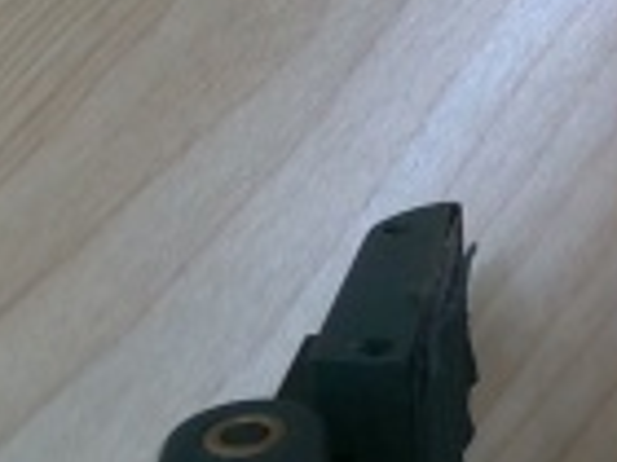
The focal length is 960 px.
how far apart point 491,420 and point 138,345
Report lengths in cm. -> About 4.6 cm
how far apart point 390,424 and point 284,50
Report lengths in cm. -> About 6.9 cm
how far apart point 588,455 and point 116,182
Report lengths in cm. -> About 7.1 cm
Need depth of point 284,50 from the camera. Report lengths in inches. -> About 5.2 in
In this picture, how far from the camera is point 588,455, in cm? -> About 11.7 cm
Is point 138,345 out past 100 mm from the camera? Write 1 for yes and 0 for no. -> 1
